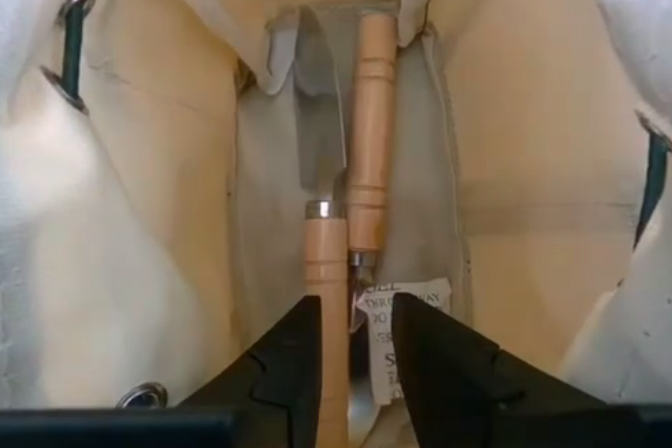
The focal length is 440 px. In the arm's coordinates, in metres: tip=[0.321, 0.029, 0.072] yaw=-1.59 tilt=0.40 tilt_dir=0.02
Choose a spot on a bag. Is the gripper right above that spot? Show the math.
Bag: at (86, 236)
Spot straight below the gripper: (343, 293)
Offset right in the image ≈ -0.044 m
Offset up in the image ≈ 0.016 m
Image right, in the arm's axes = (cos(yaw), sin(yaw)) = (cos(-1.59), sin(-1.59)) = (-0.019, -1.000)
Image up, in the arm's axes = (-sin(yaw), cos(yaw)) = (1.000, -0.019)
Move = offset right × image right + offset up × image up = -0.044 × (-0.019, -1.000) + 0.016 × (1.000, -0.019) = (0.017, 0.044) m
Goal = tip + move = (0.321, 0.029) + (0.017, 0.044) = (0.338, 0.073) m
Distance to move = √(0.017² + 0.044²) = 0.047 m
Lined up (within 0.02 m)? 0.047 ≥ 0.02, so no
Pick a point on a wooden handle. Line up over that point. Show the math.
Wooden handle: at (377, 56)
Spot straight below the gripper: (343, 293)
Offset right in the image ≈ 0.013 m
Offset up in the image ≈ 0.086 m
Image right, in the arm's axes = (cos(yaw), sin(yaw)) = (cos(-1.59), sin(-1.59)) = (-0.019, -1.000)
Image up, in the arm's axes = (-sin(yaw), cos(yaw)) = (1.000, -0.019)
Move = offset right × image right + offset up × image up = 0.013 × (-0.019, -1.000) + 0.086 × (1.000, -0.019) = (0.086, -0.015) m
Goal = tip + move = (0.321, 0.029) + (0.086, -0.015) = (0.407, 0.014) m
Distance to move = √(0.086² + (-0.015)²) = 0.087 m
Lined up already (within 0.02 m)? 0.087 ≥ 0.02, so no
